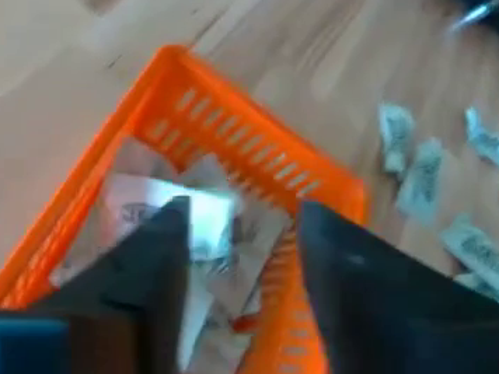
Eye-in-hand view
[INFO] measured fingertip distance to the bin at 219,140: 4 in.
